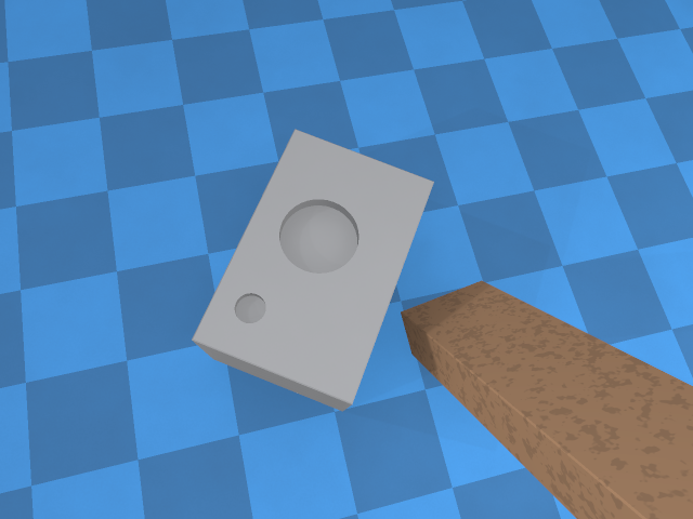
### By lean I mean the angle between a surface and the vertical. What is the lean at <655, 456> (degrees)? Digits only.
33

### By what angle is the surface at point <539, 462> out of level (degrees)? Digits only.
90

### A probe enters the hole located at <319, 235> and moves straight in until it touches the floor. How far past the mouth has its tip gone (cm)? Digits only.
0.7

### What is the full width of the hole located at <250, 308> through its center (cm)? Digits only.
1.3

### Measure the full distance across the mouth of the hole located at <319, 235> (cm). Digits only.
3.4

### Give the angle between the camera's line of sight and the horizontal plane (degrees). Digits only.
71

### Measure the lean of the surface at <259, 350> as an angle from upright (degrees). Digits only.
90

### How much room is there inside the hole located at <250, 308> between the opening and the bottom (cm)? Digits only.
0.4

